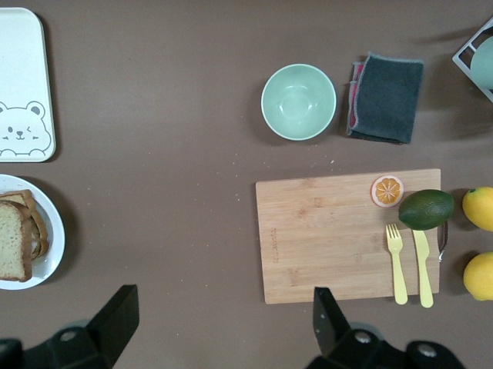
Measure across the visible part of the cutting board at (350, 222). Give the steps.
True span ≈ 23.8 cm
Opposite edges: (347, 175), (356, 298)
Span in the image = √((356 - 347)² + (298 - 175)²) = 123 px
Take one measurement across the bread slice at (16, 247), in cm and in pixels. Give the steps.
True span ≈ 13.7 cm
Opposite edges: (16, 203), (16, 280)
Span in the image = 280 - 203 = 77 px
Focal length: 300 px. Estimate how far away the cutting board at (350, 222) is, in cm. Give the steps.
Depth = focal length × true span / span in the image = 300 × 23.8 / 123 = 58.0 cm
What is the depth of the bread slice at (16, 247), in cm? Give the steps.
Depth = focal length × true span / span in the image = 300 × 13.7 / 77 = 53.4 cm
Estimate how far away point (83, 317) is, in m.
0.611
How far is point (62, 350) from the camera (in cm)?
9.7
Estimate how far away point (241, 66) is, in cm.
52.5
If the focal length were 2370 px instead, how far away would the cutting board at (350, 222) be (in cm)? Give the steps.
Depth = focal length × true span / span in the image = 2370 × 23.8 / 123 = 458.6 cm
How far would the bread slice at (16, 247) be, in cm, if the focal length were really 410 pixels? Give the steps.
Depth = focal length × true span / span in the image = 410 × 13.7 / 77 = 72.9 cm
